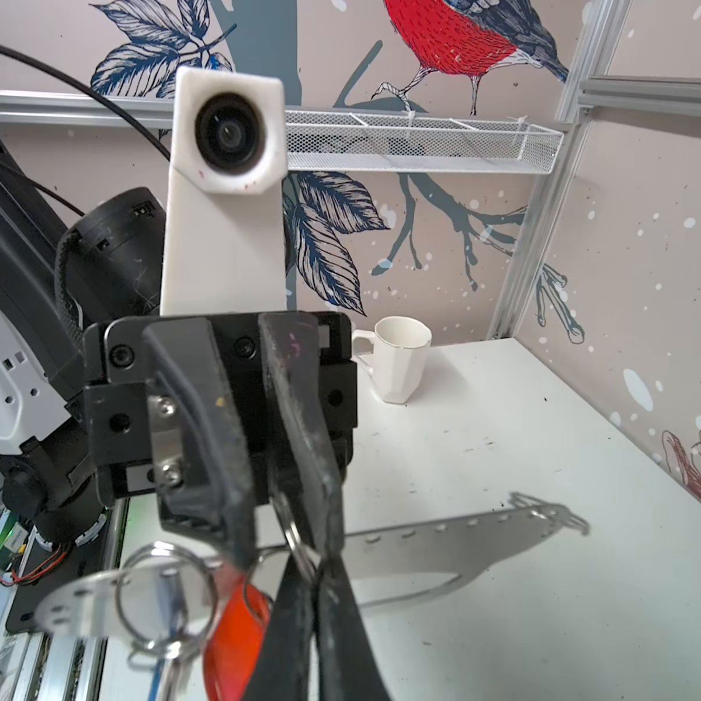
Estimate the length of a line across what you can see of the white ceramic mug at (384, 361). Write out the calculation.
Physical span ≈ 11.6 cm
Opposite edges: (376, 392), (397, 316)
Apparent span = √((397 - 376)² + (392 - 316)²) = 79 px
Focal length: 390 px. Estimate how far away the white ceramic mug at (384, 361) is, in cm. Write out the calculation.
Depth = focal length · physical span / apparent span = 390 · 11.6 / 79 = 57.3 cm
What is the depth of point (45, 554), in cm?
40.0
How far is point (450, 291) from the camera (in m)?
0.797
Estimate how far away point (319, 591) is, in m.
0.079
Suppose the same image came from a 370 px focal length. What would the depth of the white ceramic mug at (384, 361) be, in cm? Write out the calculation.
Depth = focal length · physical span / apparent span = 370 · 11.6 / 79 = 54.3 cm
